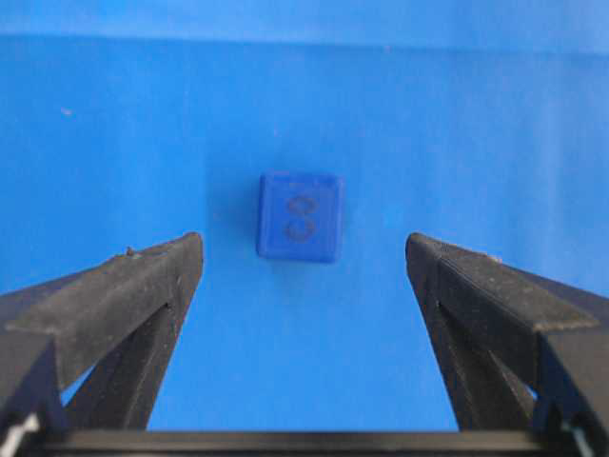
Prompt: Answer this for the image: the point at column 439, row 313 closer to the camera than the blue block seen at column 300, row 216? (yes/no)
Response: Yes

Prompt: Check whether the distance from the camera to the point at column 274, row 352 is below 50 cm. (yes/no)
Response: Yes

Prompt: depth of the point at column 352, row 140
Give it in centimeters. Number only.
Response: 31

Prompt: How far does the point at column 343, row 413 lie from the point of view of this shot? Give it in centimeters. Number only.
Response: 32

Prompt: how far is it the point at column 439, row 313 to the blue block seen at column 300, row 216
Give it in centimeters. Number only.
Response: 14

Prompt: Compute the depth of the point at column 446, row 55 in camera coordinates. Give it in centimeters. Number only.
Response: 31

